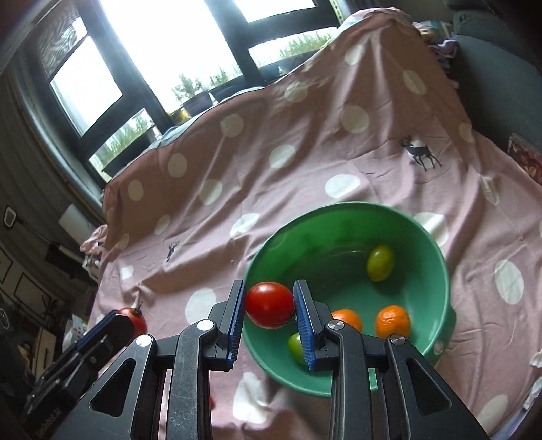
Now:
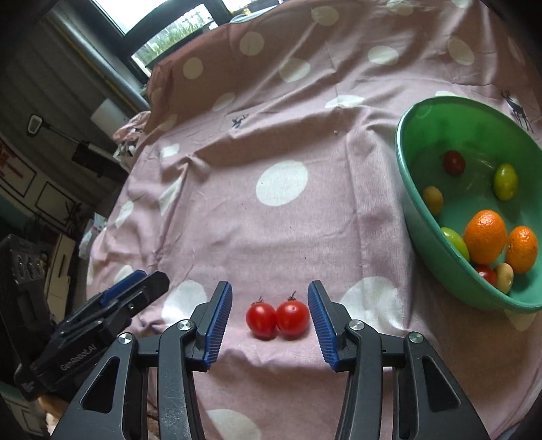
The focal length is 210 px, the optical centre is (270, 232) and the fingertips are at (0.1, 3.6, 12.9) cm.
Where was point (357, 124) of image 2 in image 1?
[244, 253]
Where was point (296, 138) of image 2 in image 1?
[206, 269]
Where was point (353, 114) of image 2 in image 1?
[243, 243]
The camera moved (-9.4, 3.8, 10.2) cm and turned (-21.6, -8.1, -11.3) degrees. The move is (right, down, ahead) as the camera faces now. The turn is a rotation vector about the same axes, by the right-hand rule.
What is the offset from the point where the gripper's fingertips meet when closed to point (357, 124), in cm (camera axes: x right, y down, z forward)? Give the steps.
Same point in image 1: (244, 253)
Lens distortion: too large to triangulate
Estimated depth ≈ 21.1 cm
Right of the camera ≈ 10.5 cm
Down from the camera ≈ -13.0 cm
From the fingertips = (right, down, depth) - fingertips = (10.5, -13.0, 21.1) - (0.1, 3.6, 12.9) = (10.4, -16.6, 8.2) cm
Between the fingers? no
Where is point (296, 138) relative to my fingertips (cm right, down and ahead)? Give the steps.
Same point in image 1: (206, 269)
Lens distortion: too large to triangulate
Estimated depth ≈ 26.0 cm
Right of the camera ≈ 3.5 cm
Down from the camera ≈ -12.7 cm
From the fingertips = (right, down, depth) - fingertips = (3.5, -12.7, 26.0) - (0.1, 3.6, 12.9) = (3.4, -16.3, 13.1) cm
Between the fingers? no
